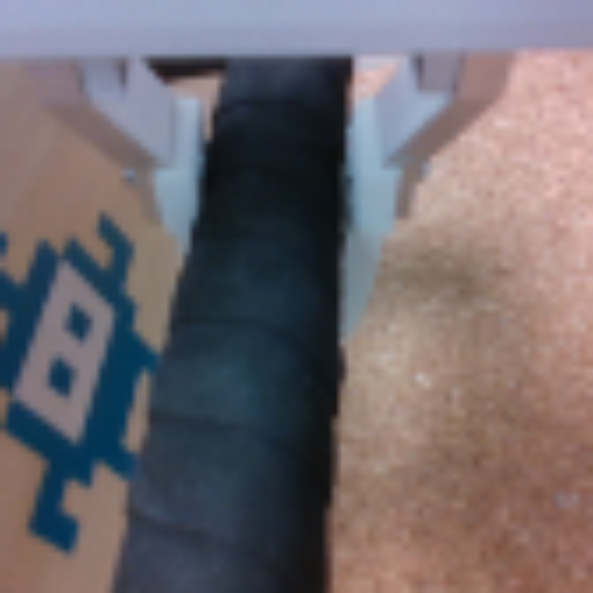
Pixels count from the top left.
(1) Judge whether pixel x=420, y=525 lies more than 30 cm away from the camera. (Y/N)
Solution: N
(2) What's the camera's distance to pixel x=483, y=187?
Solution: 32.1 cm
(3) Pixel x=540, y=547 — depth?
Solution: 23.3 cm
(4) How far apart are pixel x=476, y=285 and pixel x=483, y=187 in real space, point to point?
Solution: 5.2 cm
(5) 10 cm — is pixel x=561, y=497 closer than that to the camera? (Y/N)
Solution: N
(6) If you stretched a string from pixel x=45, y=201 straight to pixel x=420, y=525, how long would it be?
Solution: 16.3 cm
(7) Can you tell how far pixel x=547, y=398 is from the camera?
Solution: 25.8 cm
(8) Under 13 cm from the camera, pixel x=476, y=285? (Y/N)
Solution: N
